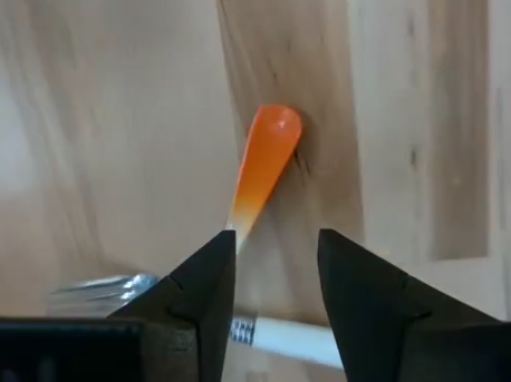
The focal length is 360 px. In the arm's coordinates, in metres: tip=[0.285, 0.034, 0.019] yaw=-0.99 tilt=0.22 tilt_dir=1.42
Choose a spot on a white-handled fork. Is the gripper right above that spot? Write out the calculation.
White-handled fork: pixel (292, 338)
Spot straight below the gripper: (287, 226)
Offset right in the image ≈ 0.003 m
Offset up in the image ≈ -0.040 m
Image right, in the arm's axes = (cos(yaw), sin(yaw)) = (cos(-0.99), sin(-0.99)) = (0.549, -0.836)
Image up, in the arm's axes = (-sin(yaw), cos(yaw)) = (0.836, 0.549)
Move = offset right × image right + offset up × image up = 0.003 × (0.549, -0.836) + (-0.040) × (0.836, 0.549) = (-0.032, -0.024) m
Goal = tip + move = (0.285, 0.034) + (-0.032, -0.024) = (0.253, 0.010) m
Distance to move = √((-0.032)² + (-0.024)²) = 0.040 m
Lined up (within 0.02 m)? 0.040 ≥ 0.02, so no
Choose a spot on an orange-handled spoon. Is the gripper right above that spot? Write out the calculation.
Orange-handled spoon: pixel (267, 148)
Spot straight below the gripper: (287, 226)
Offset right in the image ≈ -0.007 m
Offset up in the image ≈ 0.028 m
Image right, in the arm's axes = (cos(yaw), sin(yaw)) = (cos(-0.99), sin(-0.99)) = (0.549, -0.836)
Image up, in the arm's axes = (-sin(yaw), cos(yaw)) = (0.836, 0.549)
Move = offset right × image right + offset up × image up = -0.007 × (0.549, -0.836) + 0.028 × (0.836, 0.549) = (0.020, 0.021) m
Goal = tip + move = (0.285, 0.034) + (0.020, 0.021) = (0.305, 0.055) m
Distance to move = √(0.020² + 0.021²) = 0.029 m
Lined up (within 0.02 m)? 0.029 ≥ 0.02, so no
